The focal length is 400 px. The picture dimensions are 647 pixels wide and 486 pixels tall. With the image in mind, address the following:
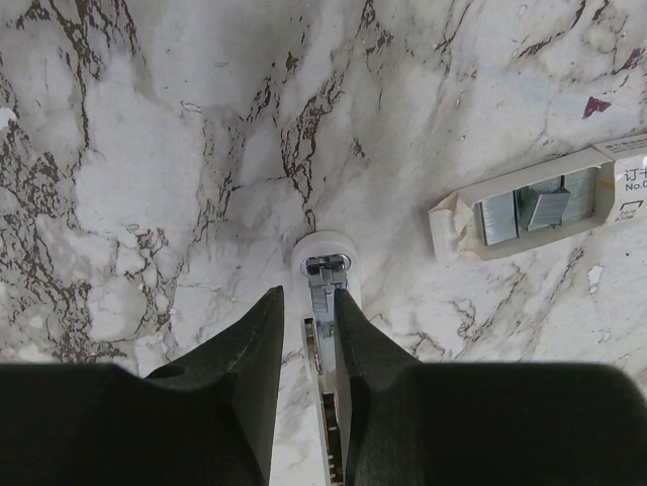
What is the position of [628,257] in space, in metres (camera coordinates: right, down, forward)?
(0.143, 0.005, 0.186)

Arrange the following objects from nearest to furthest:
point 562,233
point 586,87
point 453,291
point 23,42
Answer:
1. point 23,42
2. point 586,87
3. point 562,233
4. point 453,291

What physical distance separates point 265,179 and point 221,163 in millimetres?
16

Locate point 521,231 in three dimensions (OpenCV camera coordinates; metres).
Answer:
(0.079, -0.007, 0.160)

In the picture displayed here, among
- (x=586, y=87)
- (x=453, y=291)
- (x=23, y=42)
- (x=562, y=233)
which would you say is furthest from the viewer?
(x=453, y=291)

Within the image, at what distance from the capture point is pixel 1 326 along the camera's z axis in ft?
0.55

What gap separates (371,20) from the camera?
0.383 feet

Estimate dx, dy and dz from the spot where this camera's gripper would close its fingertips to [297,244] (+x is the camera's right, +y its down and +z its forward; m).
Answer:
(-0.005, -0.020, 0.010)

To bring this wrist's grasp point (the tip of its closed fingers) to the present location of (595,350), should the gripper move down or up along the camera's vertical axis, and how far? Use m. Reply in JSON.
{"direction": "down", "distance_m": 0.041}

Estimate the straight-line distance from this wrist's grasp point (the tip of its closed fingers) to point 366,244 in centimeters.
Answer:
3.4

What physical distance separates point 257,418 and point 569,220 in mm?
142

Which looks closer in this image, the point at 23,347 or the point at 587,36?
the point at 587,36

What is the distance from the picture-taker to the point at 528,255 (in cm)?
17.8

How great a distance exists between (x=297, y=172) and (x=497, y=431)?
0.397 ft

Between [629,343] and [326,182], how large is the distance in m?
0.21

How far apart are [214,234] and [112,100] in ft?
0.18

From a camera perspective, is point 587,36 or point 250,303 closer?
point 587,36

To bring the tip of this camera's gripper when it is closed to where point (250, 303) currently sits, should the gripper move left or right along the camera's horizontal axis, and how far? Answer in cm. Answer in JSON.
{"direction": "left", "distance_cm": 2.7}

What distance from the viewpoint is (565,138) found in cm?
14.6

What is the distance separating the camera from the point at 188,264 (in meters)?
0.16

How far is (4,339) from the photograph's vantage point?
0.17 meters

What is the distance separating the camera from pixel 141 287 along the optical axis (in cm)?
16.4

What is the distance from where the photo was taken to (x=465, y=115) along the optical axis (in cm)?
13.7

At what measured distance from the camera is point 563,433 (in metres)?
0.03

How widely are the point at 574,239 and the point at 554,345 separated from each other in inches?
2.95

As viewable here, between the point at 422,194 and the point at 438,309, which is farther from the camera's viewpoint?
the point at 438,309

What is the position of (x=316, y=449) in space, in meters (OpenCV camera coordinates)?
(-0.006, 0.130, 0.255)
